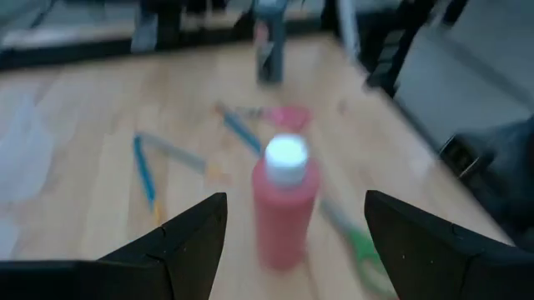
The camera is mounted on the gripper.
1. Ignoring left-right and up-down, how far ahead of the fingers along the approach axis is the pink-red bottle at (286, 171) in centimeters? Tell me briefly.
Approx. 6.3 centimeters.
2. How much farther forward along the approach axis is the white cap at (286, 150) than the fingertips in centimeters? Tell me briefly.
The white cap at (286, 150) is 7.0 centimeters ahead.
